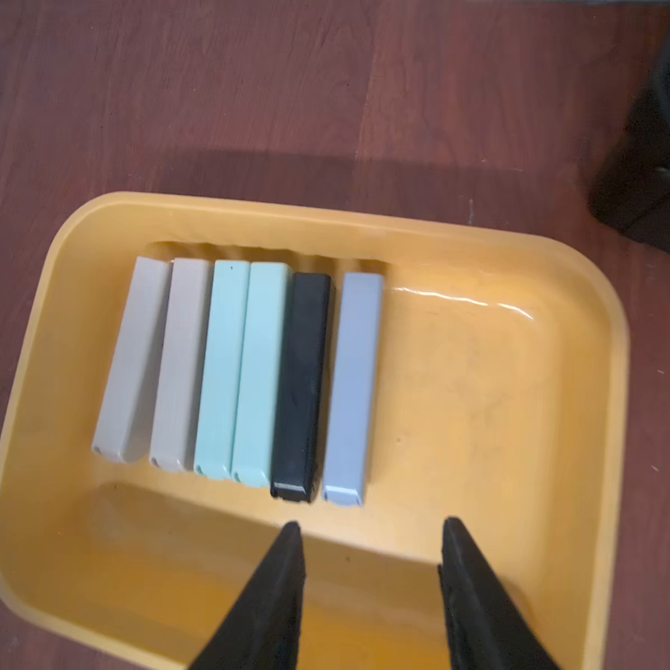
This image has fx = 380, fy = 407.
Prompt: Width of the grey bar at pixel 362,287 please. Roughly is fine.
Response: 3 cm.

Prompt: What's the as-the-crow-flies distance from the grey bar at pixel 362,287 to the shallow yellow plastic tub at pixel 124,552? Roughly is fine.
Response: 26 cm.

Prompt: How far does the boxed teal bar at pixel 232,271 lie from the point of view of this shot? Roughly is fine.
Response: 26 cm.

Prompt: Looking at this photo, what's the depth of the grey bar at pixel 362,287? Roughly is fine.
Response: 25 cm.

Prompt: Work out how far the shallow yellow plastic tub at pixel 124,552 is from the camera's viewpoint. Roughly is fine.
Response: 28 cm.

